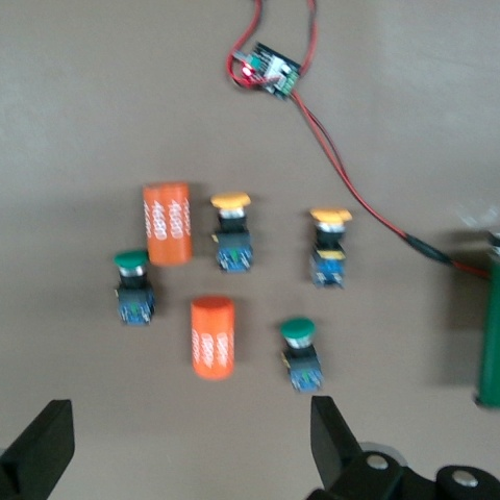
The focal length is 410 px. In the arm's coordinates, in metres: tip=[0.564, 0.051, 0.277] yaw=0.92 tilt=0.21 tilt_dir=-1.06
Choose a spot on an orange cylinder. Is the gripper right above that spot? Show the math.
Orange cylinder: at (165, 198)
Going straight down, the gripper lands at: (230, 243)
Error right in the image ≈ -0.063 m
Error up in the image ≈ 0.049 m
Image right, in the arm's axes = (cos(yaw), sin(yaw)) = (cos(0.92), sin(0.92)) = (0.606, 0.796)
Image up, in the arm's axes = (-sin(yaw), cos(yaw)) = (-0.796, 0.606)
Move = error right · image right + error up · image up = -0.063 · (0.606, 0.796) + 0.049 · (-0.796, 0.606) = (-0.077, -0.020) m
New position = tip + move = (0.564, 0.051) + (-0.077, -0.020) = (0.487, 0.031) m
Length of the move = √((-0.077)² + (-0.020)²) = 0.080 m
Lined up (within 0.02 m)? 0.080 ≥ 0.02, so no
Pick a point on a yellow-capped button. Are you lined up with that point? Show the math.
Yellow-capped button: at (231, 200)
Going straight down, the gripper lands at: (230, 243)
Error right in the image ≈ 0.002 m
Error up in the image ≈ 0.044 m
Image right, in the arm's axes = (cos(yaw), sin(yaw)) = (cos(0.92), sin(0.92)) = (0.606, 0.796)
Image up, in the arm's axes = (-sin(yaw), cos(yaw)) = (-0.796, 0.606)
Move = error right · image right + error up · image up = 0.002 · (0.606, 0.796) + 0.044 · (-0.796, 0.606) = (-0.034, 0.028) m
New position = tip + move = (0.564, 0.051) + (-0.034, 0.028) = (0.530, 0.079) m
Length of the move = √((-0.034)² + 0.028²) = 0.044 m
Lined up (within 0.02 m)? 0.044 ≥ 0.02, so no
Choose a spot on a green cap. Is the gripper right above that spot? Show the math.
Green cap: at (131, 259)
Going straight down, the gripper lands at: (230, 243)
Error right in the image ≈ -0.106 m
Error up in the image ≈ -0.018 m
Image right, in the arm's axes = (cos(yaw), sin(yaw)) = (cos(0.92), sin(0.92)) = (0.606, 0.796)
Image up, in the arm's axes = (-sin(yaw), cos(yaw)) = (-0.796, 0.606)
Move = error right · image right + error up · image up = -0.106 · (0.606, 0.796) + (-0.018) · (-0.796, 0.606) = (-0.050, -0.095) m
New position = tip + move = (0.564, 0.051) + (-0.050, -0.095) = (0.514, -0.044) m
Length of the move = √((-0.050)² + (-0.095)²) = 0.107 m
Lined up (within 0.02 m)? 0.107 ≥ 0.02, so no
